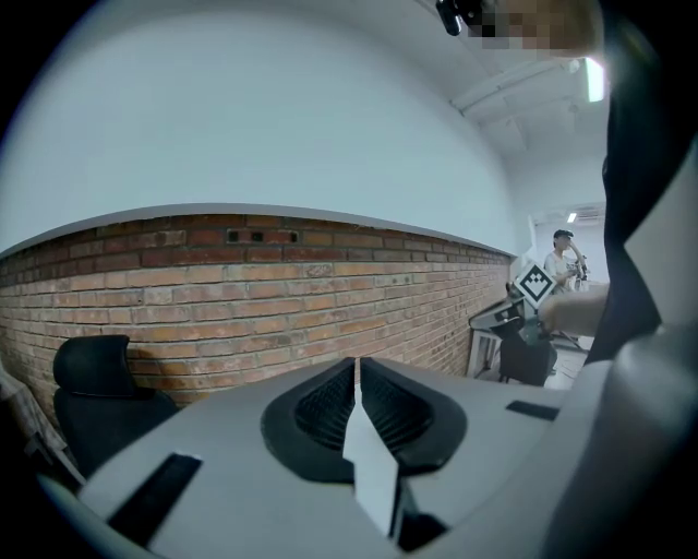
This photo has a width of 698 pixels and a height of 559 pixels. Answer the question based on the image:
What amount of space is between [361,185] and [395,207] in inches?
6.02

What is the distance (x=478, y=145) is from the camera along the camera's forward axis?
1111 mm

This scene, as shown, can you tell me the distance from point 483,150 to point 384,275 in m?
1.912

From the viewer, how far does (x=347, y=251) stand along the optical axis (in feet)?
2.088

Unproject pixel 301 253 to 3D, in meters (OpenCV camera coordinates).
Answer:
(-0.169, -0.088, 0.553)

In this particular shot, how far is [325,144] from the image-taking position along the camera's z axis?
0.427m

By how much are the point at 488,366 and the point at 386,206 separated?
2.314 metres

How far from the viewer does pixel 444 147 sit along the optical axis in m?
0.755

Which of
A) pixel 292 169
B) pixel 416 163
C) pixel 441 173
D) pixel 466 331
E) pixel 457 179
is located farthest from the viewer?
pixel 466 331

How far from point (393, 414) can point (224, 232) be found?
59.1 centimetres

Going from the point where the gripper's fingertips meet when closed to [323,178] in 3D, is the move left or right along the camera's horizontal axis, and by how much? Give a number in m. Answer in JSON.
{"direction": "left", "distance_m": 0.087}

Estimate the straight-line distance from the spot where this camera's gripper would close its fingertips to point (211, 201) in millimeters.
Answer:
456

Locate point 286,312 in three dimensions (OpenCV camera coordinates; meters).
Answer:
(-0.217, 0.114, 0.531)

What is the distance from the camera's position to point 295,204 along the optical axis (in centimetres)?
40.0

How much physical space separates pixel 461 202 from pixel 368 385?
1.111 m

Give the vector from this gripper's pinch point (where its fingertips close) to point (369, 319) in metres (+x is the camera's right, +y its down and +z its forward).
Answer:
(0.073, 0.119, 0.584)

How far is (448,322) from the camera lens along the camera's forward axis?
1020 millimetres

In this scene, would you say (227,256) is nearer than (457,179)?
Yes

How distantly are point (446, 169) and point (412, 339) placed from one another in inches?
38.14

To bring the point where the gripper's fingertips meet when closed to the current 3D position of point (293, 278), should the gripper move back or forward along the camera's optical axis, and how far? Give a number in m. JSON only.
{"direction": "forward", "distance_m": 0.432}

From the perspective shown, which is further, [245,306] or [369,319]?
[369,319]

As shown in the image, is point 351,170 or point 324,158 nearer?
point 324,158

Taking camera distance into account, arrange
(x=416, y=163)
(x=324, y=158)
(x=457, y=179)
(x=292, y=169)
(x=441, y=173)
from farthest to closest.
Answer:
(x=457, y=179) > (x=441, y=173) > (x=416, y=163) > (x=324, y=158) > (x=292, y=169)

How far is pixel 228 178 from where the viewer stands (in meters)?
0.314

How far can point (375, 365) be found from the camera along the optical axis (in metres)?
0.094

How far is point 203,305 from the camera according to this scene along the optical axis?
0.404 m

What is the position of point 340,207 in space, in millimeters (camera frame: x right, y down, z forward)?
(-28, -211, 463)
